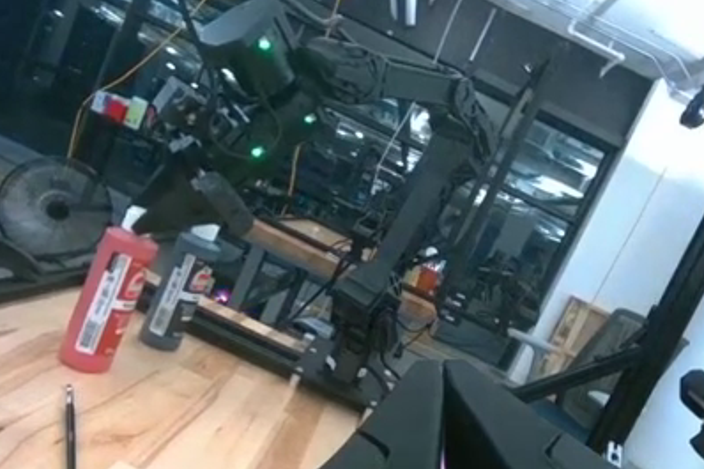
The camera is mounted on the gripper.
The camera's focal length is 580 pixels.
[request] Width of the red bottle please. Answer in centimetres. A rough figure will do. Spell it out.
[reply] Five centimetres.
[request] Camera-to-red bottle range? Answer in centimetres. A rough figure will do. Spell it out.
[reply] Fifty-three centimetres.
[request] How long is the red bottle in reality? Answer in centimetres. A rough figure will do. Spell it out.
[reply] Fourteen centimetres.
